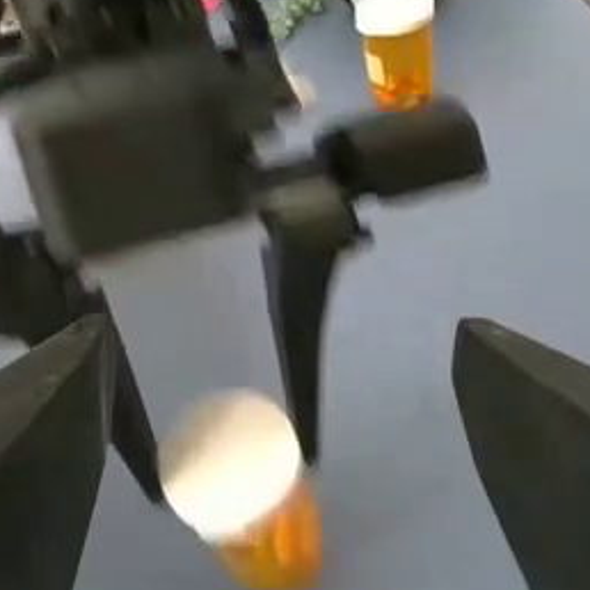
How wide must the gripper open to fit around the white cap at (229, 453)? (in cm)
4.5 cm
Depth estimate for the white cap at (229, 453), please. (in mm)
228 mm
